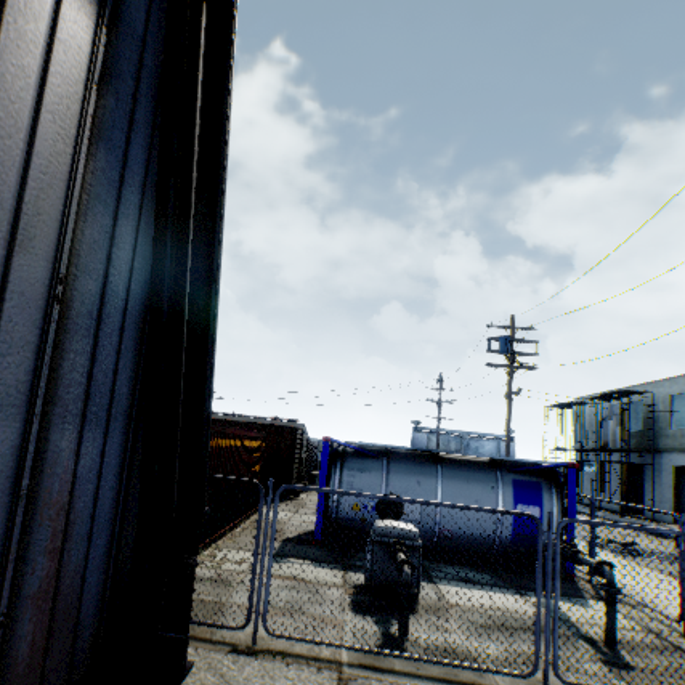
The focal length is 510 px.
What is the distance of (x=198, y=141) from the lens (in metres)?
4.60

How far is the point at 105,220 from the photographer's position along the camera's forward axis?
323 cm

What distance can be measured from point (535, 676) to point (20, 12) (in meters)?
8.81

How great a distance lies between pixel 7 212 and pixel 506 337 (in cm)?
2494

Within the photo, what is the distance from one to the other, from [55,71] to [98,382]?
6.03 feet

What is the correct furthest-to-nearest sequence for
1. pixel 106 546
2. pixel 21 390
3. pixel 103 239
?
1. pixel 106 546
2. pixel 103 239
3. pixel 21 390

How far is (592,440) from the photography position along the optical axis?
49.5 meters

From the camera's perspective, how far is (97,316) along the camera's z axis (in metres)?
3.20

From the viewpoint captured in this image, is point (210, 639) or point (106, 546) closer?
point (106, 546)

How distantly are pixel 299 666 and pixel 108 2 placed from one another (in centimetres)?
592

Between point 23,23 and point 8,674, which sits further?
point 8,674

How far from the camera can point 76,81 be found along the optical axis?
9.20 feet

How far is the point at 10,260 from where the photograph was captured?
2325mm

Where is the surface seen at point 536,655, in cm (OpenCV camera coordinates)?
(242, 401, 676)

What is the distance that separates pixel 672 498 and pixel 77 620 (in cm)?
4293

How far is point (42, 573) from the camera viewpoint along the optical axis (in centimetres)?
274

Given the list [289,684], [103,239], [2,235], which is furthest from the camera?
[289,684]

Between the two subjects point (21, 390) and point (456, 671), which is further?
point (456, 671)

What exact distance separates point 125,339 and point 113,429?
0.67 meters

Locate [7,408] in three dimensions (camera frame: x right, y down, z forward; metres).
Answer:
(-1.68, 0.33, 2.36)

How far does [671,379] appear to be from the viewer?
39.0m

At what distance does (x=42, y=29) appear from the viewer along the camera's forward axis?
2477mm

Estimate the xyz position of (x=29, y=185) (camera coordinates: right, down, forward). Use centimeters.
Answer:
(-158, -79, 244)
